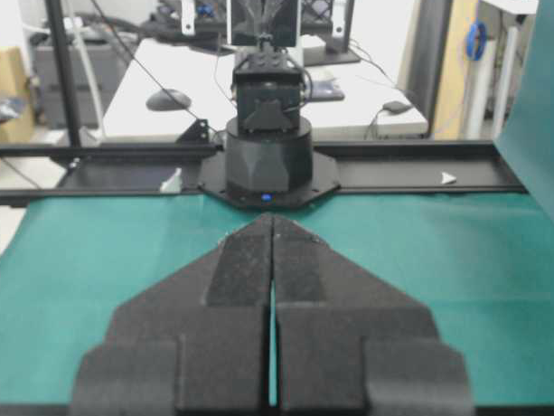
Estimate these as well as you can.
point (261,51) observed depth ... 75.0 centimetres
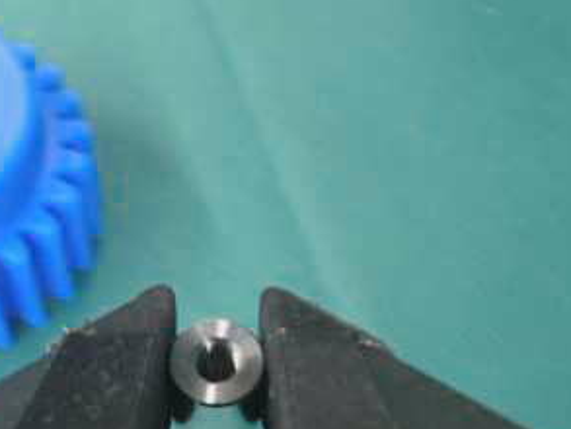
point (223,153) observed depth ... 32.4 centimetres
